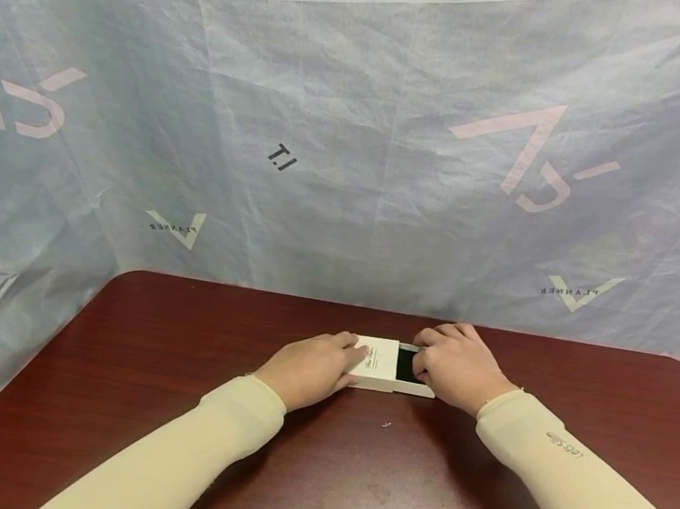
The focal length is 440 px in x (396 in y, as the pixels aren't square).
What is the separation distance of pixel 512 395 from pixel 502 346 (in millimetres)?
289

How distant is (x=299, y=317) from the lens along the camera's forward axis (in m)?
0.76

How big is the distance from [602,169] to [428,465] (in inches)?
17.50

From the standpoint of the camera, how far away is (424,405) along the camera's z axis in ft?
2.04

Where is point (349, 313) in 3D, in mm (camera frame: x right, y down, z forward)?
(18, 113, 760)

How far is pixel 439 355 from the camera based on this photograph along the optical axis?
0.54m

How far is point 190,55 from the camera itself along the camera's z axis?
0.47 meters

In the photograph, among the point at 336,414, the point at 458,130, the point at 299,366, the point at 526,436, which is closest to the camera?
the point at 526,436

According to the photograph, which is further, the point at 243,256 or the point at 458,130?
the point at 243,256

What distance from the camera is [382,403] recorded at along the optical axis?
0.61 metres

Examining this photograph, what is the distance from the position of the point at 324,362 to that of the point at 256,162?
0.934ft

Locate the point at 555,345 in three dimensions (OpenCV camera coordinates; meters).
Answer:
(0.378, 0.178, 0.745)

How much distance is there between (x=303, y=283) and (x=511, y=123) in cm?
42.9

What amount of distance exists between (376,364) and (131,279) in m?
0.47

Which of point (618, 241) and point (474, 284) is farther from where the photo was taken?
point (474, 284)

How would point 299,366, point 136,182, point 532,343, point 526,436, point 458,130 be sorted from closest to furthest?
1. point 526,436
2. point 458,130
3. point 299,366
4. point 136,182
5. point 532,343

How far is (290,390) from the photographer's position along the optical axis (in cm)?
50.0

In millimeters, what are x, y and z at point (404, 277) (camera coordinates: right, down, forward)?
(99, 40, 673)

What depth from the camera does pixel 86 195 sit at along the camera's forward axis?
667 mm

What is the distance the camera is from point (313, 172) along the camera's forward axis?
545mm

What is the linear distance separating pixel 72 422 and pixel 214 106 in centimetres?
46.3

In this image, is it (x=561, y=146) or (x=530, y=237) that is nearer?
(x=561, y=146)

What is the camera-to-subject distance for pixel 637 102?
0.41 metres
